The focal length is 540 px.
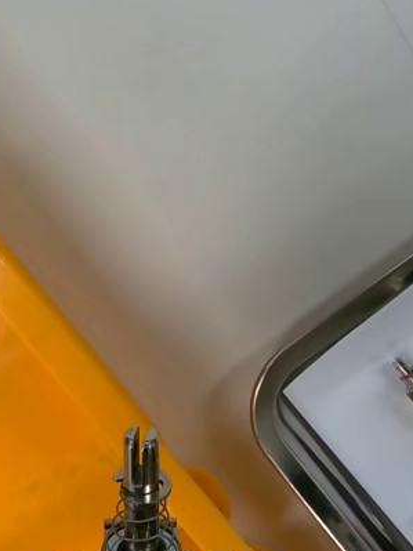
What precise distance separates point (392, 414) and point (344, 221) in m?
0.11

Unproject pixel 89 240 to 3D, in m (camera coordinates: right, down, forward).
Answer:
(-0.057, -0.016, 0.260)

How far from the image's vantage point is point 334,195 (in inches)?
10.73

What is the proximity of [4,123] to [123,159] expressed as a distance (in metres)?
0.06

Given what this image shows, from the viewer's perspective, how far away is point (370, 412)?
0.953 ft

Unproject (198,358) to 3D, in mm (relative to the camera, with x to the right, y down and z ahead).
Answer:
(-5, 43, 277)

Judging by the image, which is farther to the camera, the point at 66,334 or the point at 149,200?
the point at 149,200

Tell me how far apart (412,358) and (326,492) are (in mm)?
82

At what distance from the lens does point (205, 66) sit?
256mm

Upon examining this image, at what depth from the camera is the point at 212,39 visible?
0.25 m

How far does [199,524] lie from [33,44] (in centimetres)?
22.1

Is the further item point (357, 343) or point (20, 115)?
point (357, 343)

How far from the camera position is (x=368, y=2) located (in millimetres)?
261

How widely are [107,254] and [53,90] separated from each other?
79 mm

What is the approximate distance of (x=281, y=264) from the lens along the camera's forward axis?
27.5 centimetres

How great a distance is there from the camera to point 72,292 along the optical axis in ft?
0.86

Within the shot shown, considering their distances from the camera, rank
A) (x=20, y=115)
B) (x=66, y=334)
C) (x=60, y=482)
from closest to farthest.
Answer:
(x=66, y=334)
(x=20, y=115)
(x=60, y=482)

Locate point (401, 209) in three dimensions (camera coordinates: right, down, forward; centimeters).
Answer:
(9.4, -3.2, 27.8)

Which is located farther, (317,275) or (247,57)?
(317,275)

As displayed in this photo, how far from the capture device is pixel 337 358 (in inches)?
11.15

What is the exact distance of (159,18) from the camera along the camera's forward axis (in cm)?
25.0

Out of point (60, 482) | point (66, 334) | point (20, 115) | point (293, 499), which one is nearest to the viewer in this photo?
point (66, 334)

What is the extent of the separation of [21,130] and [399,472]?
0.26 m
